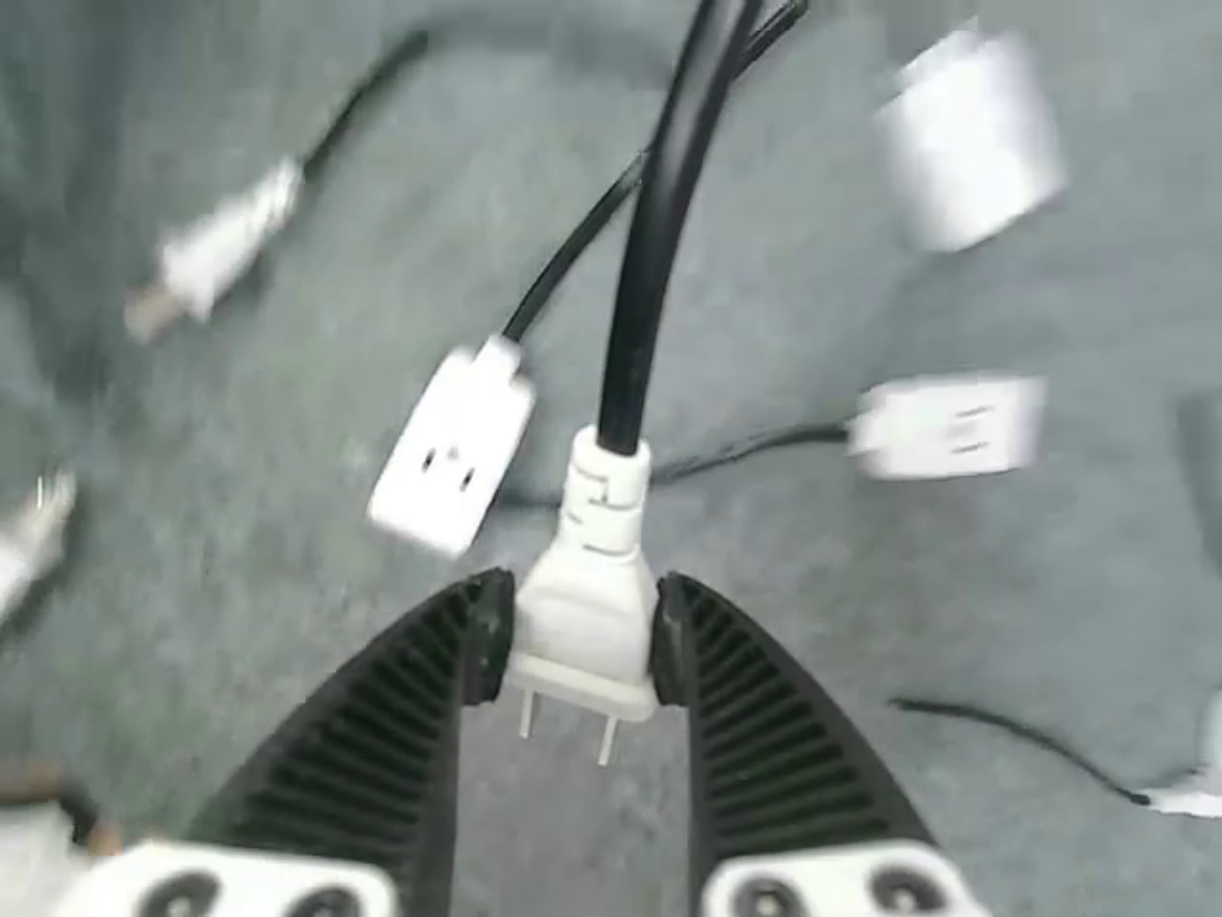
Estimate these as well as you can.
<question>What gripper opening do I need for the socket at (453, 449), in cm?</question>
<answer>3.0</answer>
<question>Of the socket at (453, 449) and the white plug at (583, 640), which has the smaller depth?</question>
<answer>white plug</answer>
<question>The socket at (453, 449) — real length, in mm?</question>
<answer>65</answer>
